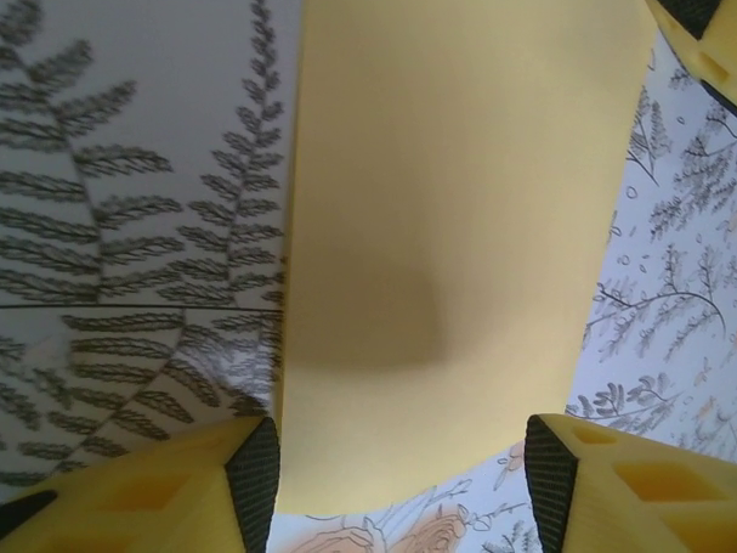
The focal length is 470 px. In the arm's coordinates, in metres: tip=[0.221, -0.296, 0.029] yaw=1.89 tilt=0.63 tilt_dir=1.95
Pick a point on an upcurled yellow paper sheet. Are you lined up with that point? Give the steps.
Upcurled yellow paper sheet: at (468, 97)
Going straight down, the gripper lands at: (360, 394)
Error right in the picture ≈ 0.026 m
Error up in the picture ≈ 0.061 m
Picture right, in the arm's axes = (cos(yaw), sin(yaw)) = (cos(1.89), sin(1.89)) = (-0.314, 0.949)
Picture up, in the arm's axes = (-sin(yaw), cos(yaw)) = (-0.949, -0.314)
Move = error right × picture right + error up × picture up = 0.026 × (-0.314, 0.949) + 0.061 × (-0.949, -0.314) = (-0.066, 0.006) m
New position = tip + move = (0.221, -0.296) + (-0.066, 0.006) = (0.155, -0.290) m
Distance to move = √((-0.066)² + 0.006²) = 0.066 m
Lined up (within 0.02 m)? 0.066 ≥ 0.02, so no
